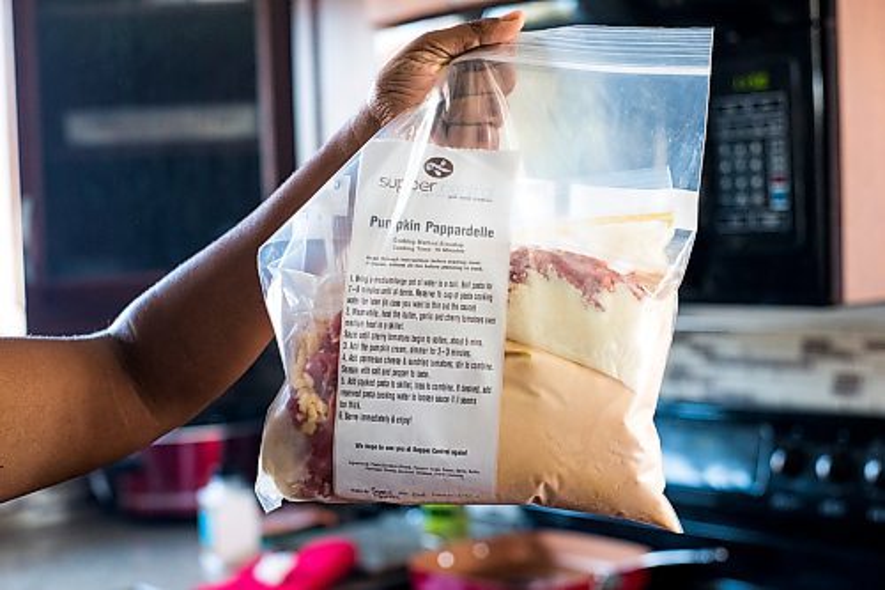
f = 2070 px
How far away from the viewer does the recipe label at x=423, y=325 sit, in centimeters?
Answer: 130.4 cm
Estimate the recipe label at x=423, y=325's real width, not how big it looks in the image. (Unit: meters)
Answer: 0.103 m
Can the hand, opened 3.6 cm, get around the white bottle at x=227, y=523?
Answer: No
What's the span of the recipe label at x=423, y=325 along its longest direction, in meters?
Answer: 0.224 m
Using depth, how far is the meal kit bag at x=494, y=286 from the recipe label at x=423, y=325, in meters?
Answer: 0.051 m
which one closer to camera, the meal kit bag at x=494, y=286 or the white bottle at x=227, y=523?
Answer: The meal kit bag
